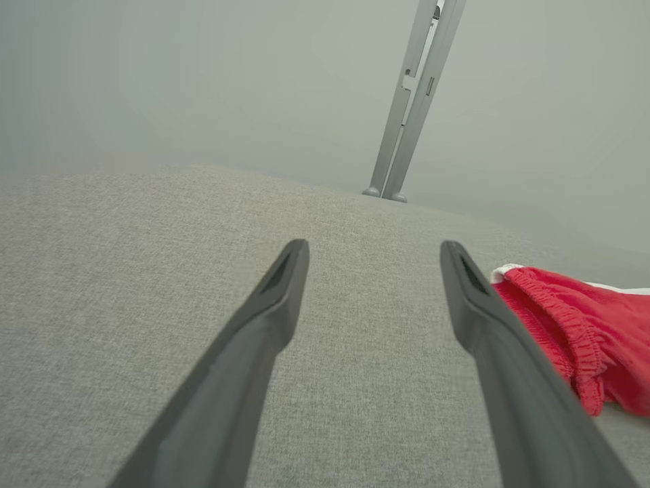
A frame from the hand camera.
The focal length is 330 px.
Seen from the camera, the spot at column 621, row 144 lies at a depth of 65.4 centimeters.
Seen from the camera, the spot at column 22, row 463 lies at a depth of 16.3 centimeters.
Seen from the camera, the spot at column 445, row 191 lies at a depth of 76.0 centimeters.
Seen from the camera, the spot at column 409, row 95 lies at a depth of 64.8 centimeters.
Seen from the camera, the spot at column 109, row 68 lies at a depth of 65.8 centimeters.
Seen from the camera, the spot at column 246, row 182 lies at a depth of 41.9 centimeters.
